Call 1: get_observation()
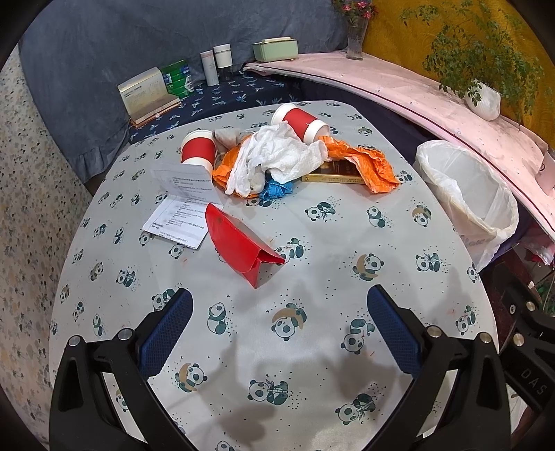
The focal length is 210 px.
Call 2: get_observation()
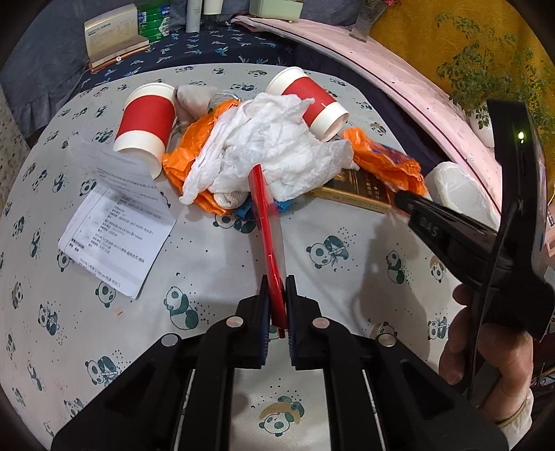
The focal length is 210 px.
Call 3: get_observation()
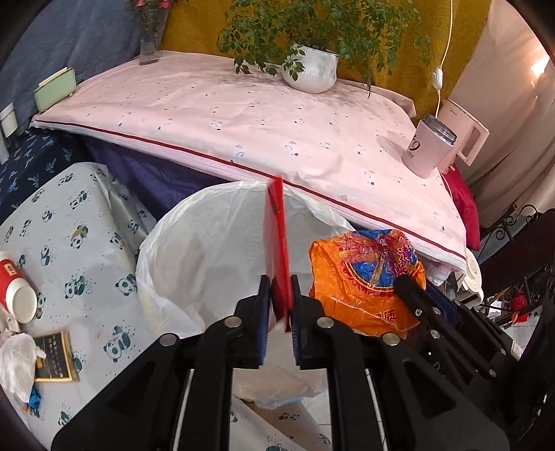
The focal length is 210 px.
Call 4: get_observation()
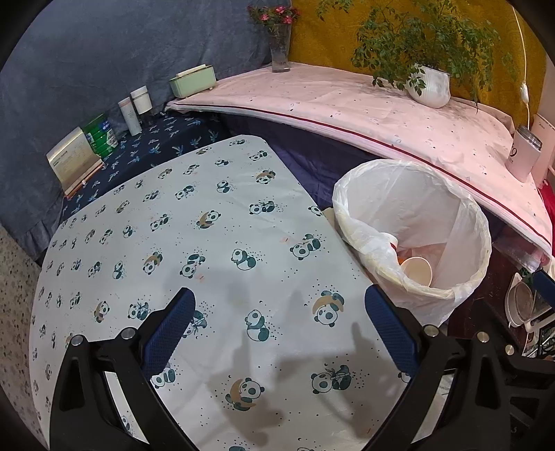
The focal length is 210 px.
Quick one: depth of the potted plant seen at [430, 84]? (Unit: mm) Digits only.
416
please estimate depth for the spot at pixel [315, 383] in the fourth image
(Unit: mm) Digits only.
147
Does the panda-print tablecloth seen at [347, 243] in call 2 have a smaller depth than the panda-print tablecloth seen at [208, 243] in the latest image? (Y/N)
Y.
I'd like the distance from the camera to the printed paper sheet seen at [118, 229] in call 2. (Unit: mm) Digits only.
142
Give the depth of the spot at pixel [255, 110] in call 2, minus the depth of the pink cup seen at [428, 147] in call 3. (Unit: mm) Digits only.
-178
